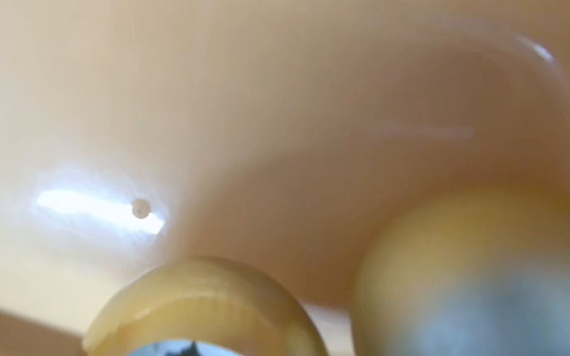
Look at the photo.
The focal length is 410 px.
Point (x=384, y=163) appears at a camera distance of 11.3 cm.
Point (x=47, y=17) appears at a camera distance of 9.9 cm.
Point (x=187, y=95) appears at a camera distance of 10.6 cm.
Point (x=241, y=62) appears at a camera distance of 10.5 cm.
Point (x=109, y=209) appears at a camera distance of 11.5 cm.
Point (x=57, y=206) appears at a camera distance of 11.4 cm.
